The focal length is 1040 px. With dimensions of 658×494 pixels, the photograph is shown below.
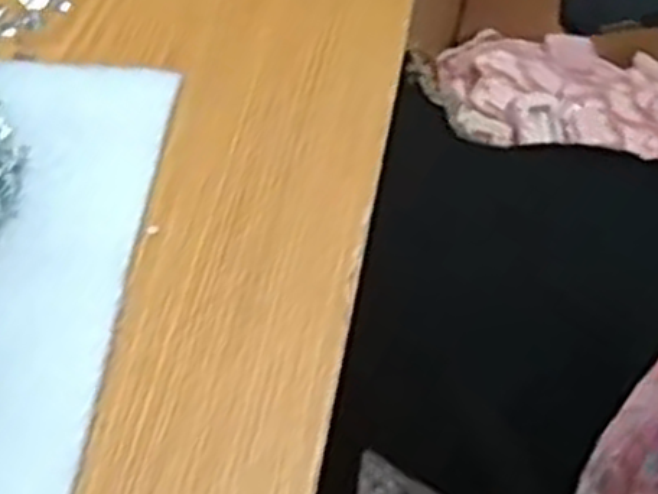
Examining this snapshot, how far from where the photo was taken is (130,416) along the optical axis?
0.345m

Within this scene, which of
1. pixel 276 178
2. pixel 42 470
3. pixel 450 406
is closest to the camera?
pixel 42 470

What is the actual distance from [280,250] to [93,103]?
9.8cm

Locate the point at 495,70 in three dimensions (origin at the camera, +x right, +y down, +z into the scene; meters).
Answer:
(0.199, -0.215, 1.293)

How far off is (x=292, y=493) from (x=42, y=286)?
4.38 inches

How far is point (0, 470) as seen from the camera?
0.329m

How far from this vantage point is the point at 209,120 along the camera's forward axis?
1.381ft

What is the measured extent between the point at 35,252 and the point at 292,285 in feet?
0.309

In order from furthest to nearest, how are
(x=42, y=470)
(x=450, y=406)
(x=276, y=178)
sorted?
(x=450, y=406) > (x=276, y=178) > (x=42, y=470)

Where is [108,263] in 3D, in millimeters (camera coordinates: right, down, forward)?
(-80, 6, 372)

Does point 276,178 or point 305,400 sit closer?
point 305,400

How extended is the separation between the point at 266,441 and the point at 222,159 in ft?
0.386

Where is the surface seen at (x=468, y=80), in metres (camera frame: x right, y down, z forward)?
(0.169, -0.207, 1.315)

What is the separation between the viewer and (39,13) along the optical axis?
0.449 m

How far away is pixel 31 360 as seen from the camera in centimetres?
34.9

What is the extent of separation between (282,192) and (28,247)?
0.100 metres

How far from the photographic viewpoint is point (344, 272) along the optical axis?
386 mm

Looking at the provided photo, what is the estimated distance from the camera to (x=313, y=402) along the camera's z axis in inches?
13.98

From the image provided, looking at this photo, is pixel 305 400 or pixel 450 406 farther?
pixel 450 406

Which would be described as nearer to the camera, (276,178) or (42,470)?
(42,470)

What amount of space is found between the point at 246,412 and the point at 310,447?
24 mm

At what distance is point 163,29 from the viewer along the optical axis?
0.449 m

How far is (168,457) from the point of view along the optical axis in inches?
13.39
